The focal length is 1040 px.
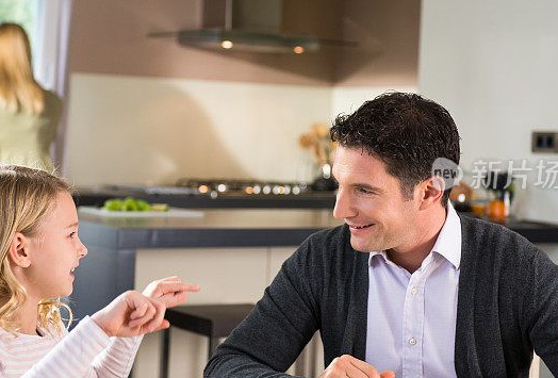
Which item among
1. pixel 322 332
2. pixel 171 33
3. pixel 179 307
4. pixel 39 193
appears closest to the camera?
pixel 39 193

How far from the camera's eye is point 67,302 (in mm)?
3300

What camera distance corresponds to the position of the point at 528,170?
3.89 metres

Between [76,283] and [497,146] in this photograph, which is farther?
[497,146]

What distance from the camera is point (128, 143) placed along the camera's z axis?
5.53m

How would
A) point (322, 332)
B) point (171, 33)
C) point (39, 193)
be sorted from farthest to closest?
1. point (171, 33)
2. point (322, 332)
3. point (39, 193)

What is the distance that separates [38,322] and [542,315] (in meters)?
0.86

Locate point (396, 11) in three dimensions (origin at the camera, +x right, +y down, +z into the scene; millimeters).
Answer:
(652, -987, 5756)

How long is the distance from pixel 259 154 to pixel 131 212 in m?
2.46

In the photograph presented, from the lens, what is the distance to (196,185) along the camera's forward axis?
5379 millimetres

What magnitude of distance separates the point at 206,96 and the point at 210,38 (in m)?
0.43

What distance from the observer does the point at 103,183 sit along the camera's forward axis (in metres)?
5.43

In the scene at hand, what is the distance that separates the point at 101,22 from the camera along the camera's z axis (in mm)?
5423

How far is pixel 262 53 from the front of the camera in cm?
597

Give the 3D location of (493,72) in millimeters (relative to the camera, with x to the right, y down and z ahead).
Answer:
(833, -451, 4050)

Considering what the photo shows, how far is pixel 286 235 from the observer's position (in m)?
3.34

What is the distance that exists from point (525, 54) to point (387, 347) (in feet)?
7.41

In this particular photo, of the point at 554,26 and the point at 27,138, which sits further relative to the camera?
the point at 27,138

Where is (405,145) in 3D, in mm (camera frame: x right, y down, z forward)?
(223, -77, 1835)

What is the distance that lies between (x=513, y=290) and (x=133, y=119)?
12.9 feet

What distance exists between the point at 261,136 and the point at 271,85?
0.30 m

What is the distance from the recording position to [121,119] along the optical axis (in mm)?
5500

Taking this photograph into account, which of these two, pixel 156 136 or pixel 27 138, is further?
pixel 156 136
